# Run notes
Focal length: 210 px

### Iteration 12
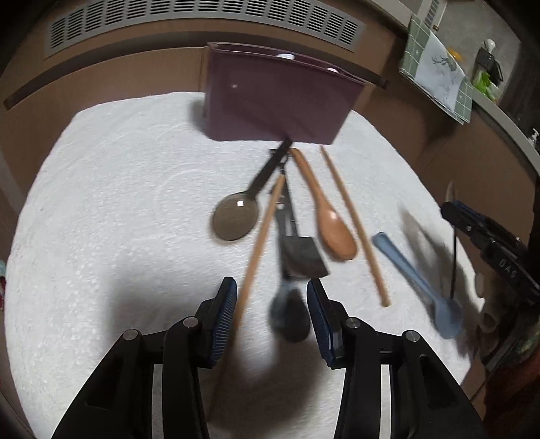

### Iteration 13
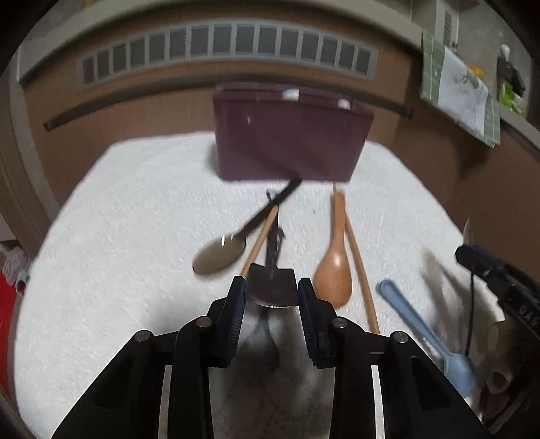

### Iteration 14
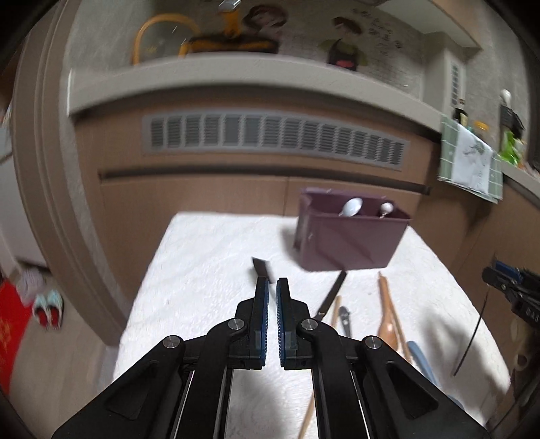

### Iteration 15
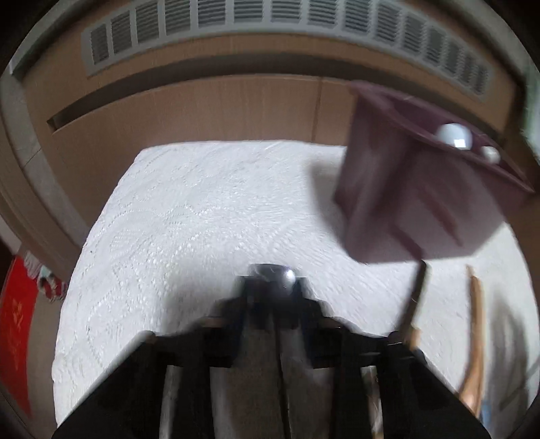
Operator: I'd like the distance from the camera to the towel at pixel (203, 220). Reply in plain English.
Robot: Looks like 6.4 inches.
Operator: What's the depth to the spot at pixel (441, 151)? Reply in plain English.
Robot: It's roughly 2.7 inches from the lens.
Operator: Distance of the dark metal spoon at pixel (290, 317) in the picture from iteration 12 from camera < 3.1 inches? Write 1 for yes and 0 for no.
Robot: 0
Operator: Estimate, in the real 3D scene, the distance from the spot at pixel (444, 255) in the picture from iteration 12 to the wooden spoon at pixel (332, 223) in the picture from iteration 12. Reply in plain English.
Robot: About 7.5 inches apart.
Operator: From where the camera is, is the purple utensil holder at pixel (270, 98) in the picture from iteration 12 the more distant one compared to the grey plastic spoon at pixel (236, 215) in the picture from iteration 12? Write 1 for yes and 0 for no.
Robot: 1
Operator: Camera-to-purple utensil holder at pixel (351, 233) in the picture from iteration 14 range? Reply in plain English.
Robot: Somewhere near 11.2 inches.
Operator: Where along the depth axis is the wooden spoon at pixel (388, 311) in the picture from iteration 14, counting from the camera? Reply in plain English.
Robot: I'd estimate 9.7 inches.
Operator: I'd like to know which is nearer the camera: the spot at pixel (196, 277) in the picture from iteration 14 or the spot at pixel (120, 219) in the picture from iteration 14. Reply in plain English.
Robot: The spot at pixel (196, 277) in the picture from iteration 14 is the nearer one.
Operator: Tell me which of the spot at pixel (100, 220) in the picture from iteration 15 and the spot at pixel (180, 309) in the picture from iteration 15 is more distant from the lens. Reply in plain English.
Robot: The spot at pixel (100, 220) in the picture from iteration 15 lies farther out.
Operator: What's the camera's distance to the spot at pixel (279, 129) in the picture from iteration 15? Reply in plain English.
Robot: About 9.5 inches.
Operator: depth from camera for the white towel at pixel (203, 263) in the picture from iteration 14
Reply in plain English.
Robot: Maybe 12.2 inches.
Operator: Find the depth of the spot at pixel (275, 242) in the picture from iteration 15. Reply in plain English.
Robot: Approximately 6.0 inches.
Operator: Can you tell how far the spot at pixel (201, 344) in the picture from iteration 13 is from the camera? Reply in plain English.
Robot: The depth is 2.6 inches.
